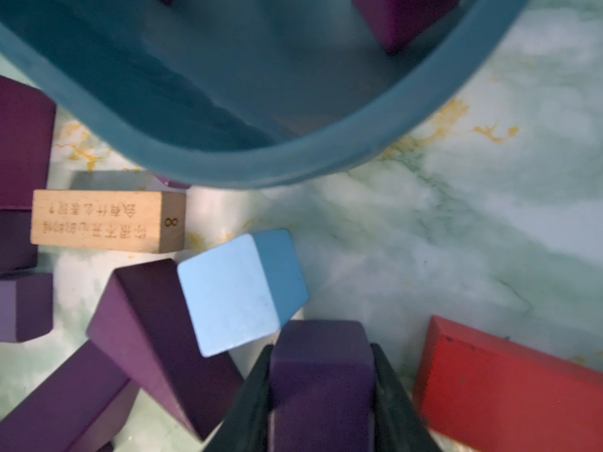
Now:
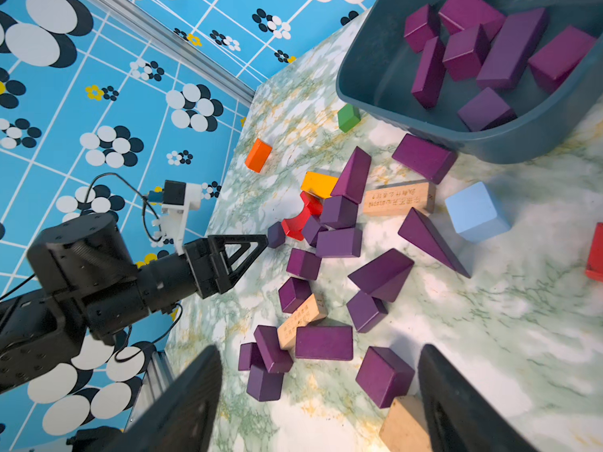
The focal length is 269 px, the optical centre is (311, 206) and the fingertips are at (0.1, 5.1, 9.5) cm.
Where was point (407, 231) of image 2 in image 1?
[105, 336]
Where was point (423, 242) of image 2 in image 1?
[138, 371]
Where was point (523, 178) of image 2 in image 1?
[330, 200]
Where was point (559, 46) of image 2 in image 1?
out of view
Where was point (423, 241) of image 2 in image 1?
[138, 369]
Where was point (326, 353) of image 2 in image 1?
out of view
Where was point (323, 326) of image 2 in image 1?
out of view
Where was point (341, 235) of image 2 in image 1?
out of view
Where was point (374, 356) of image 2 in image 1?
out of view
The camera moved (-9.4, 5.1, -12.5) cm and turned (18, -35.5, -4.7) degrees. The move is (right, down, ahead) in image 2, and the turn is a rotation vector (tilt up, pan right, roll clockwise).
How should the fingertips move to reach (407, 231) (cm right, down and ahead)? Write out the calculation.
Same point in image 1: (105, 336)
Lens distortion: small
With the camera's turn undone = (105, 336) rotated by (-18, 35.5, 4.7) degrees = (275, 401)
Disparity in y = 401 - 231 = 170 px
Pixels from centre = 401 - 206 = 195 px
Depth = (focal length · move down - pixels from centre · move ahead) / disparity = (269 · 5.1 - 195 · (-12.5)) / 170 = (1371.9 - (-2437.5)) / 170 = 3809.4 / 170 = 22.4 cm
Right of the camera = (x - centre x) · depth / focal length = (407 - 311) · 22.4 / 269 = 8.0 cm
Down from the camera = (y - centre y) · depth / focal length = (231 - 206) · 22.4 / 269 = 2.1 cm
From the fingertips = (right, down, depth) - fingertips = (8.0, 2.1, 22.4) - (0.1, 5.1, 9.5) = (7.9, -3.0, 12.9) cm
Between the fingers? no
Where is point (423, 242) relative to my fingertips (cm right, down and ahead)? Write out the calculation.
Same point in image 1: (138, 371)
Lens distortion: small
With the camera's turn undone = (138, 371) rotated by (-18, 35.5, 4.7) degrees = (292, 455)
Disparity in y = 455 - 242 = 213 px
Pixels from centre = 455 - 206 = 249 px
Depth = (focal length · move down - pixels from centre · move ahead) / disparity = (269 · 5.1 - 249 · (-12.5)) / 213 = (1371.9 - (-3112.5)) / 213 = 4484.4 / 213 = 21.1 cm
Right of the camera ≈ 8.6 cm
Down from the camera ≈ 2.6 cm
From the fingertips = (right, down, depth) - fingertips = (8.6, 2.6, 21.1) - (0.1, 5.1, 9.5) = (8.5, -2.5, 11.6) cm
Between the fingers? no
